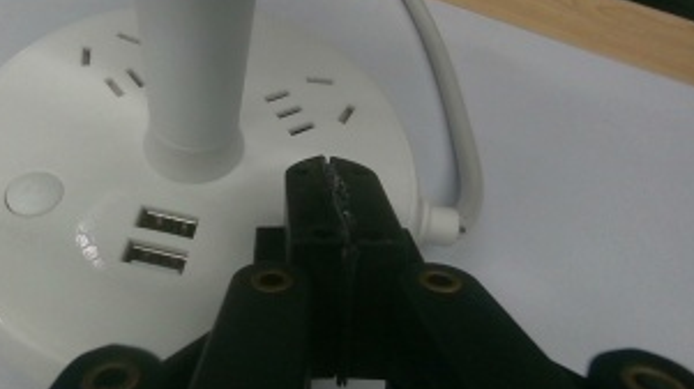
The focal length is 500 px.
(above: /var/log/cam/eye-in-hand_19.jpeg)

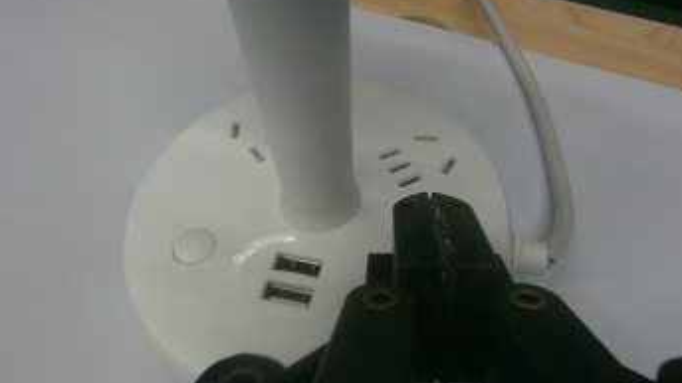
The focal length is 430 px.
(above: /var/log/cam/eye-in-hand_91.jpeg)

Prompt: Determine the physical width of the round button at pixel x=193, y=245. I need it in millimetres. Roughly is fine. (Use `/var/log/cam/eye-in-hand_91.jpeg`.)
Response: About 12 millimetres.

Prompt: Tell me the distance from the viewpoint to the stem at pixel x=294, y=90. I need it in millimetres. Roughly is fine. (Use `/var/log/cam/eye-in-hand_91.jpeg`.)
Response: About 88 millimetres.

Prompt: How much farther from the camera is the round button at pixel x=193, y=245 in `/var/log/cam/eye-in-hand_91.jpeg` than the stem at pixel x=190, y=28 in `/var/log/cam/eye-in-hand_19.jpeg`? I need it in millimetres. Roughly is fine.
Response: 36 millimetres.

